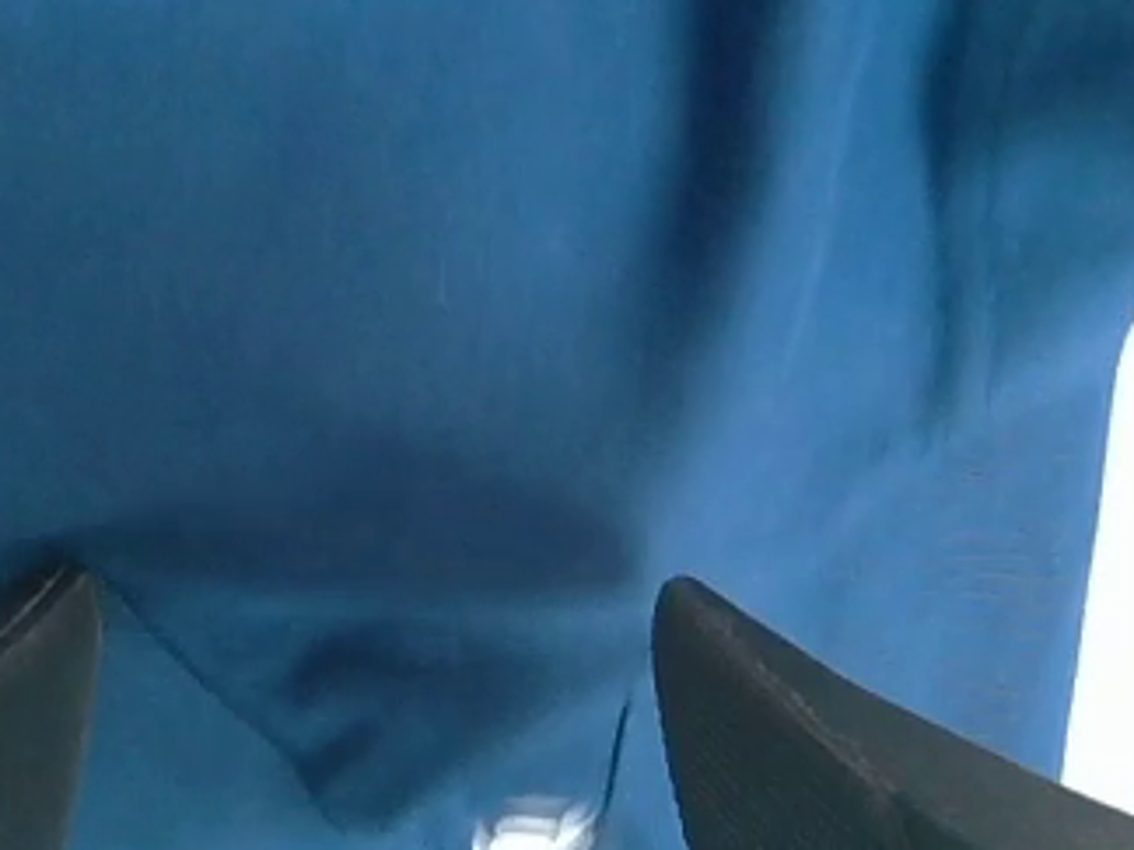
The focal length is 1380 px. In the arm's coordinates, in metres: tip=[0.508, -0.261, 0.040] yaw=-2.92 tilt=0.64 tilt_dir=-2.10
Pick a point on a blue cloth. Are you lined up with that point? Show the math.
Blue cloth: at (330, 113)
Going straight down, the gripper lands at: (345, 587)
Error right in the picture: about -0.001 m
Error up in the picture: about 0.053 m
Picture right, in the arm's axes = (cos(yaw), sin(yaw)) = (cos(-2.92), sin(-2.92)) = (-0.976, -0.220)
Picture up, in the arm's axes = (-sin(yaw), cos(yaw)) = (0.220, -0.976)
Move = error right * picture right + error up * picture up = -0.001 * (-0.976, -0.220) + 0.053 * (0.220, -0.976) = (0.013, -0.052) m
Goal = tip + move = (0.508, -0.261) + (0.013, -0.052) = (0.521, -0.313) m
Length of the move = sqrt(0.013^2 + (-0.052)^2) = 0.054 m
Lined up (within 0.02 m)? 0.054 >= 0.02, so no
